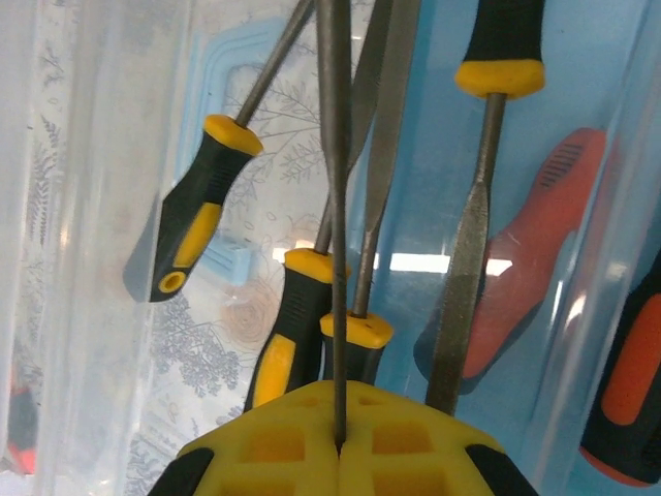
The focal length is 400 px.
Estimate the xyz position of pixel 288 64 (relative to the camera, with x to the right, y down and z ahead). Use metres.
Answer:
(-0.022, -0.090, 0.198)

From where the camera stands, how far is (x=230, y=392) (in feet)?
0.743

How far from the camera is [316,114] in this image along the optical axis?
0.193 m

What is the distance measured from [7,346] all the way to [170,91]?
10.82 inches

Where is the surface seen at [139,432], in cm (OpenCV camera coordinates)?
(-12.9, 12.3, 26.6)

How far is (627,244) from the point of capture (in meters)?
0.139

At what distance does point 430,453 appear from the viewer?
63 millimetres

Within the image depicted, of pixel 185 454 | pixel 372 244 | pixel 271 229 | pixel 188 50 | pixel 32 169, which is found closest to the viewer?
pixel 185 454

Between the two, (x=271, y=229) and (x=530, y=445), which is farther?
(x=271, y=229)

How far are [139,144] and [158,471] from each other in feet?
0.691

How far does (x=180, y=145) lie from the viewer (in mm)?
235

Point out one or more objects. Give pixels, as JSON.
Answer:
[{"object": "thin grey metal rod", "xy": [333, 186]}, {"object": "small light-blue see-through plastic case", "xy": [599, 83]}]

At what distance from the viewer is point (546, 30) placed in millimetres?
147

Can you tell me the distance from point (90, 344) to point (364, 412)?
0.281 m

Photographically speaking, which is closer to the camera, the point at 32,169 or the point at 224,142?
the point at 224,142

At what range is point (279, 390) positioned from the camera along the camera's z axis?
10.3 cm

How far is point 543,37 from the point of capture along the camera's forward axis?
0.147m

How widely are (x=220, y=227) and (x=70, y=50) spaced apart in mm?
186
